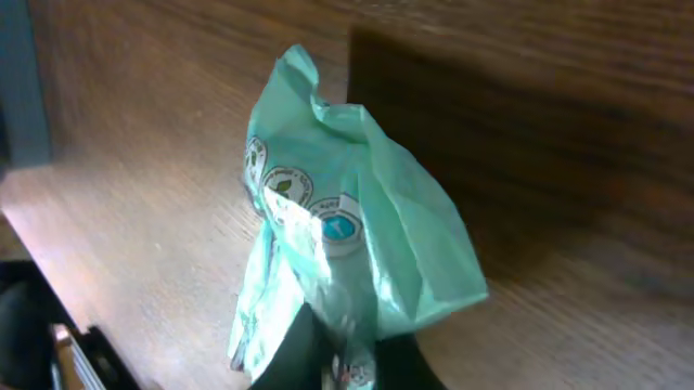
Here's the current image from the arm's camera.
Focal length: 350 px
* **3D distance between the soft green packet at column 347, row 244 and the spot at column 146, row 42 (centimeters):** 16.1
* **proximity winner the soft green packet at column 347, row 244 vs the spot at column 156, row 230:** soft green packet at column 347, row 244
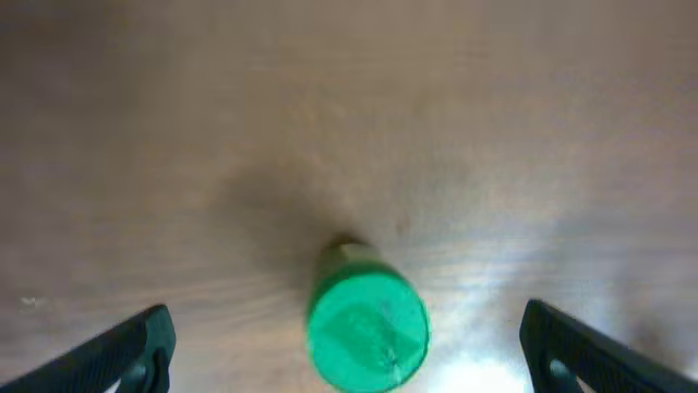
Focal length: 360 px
* **3D distance between the spot at column 635, row 46 and the green lid at column 366, row 332 (centimeters):** 32.3
* **proximity winner the green lid at column 366, row 332 vs the spot at column 635, row 46:** green lid at column 366, row 332
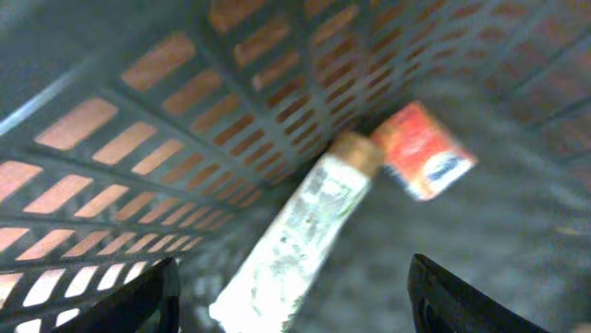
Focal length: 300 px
* **3D distance between the long white packet at column 295, row 236 and the spot at column 332, row 215 (centimeters):** 3.8
* **proximity winner the spot at column 374, row 241 vs the spot at column 77, row 135:** spot at column 77, row 135
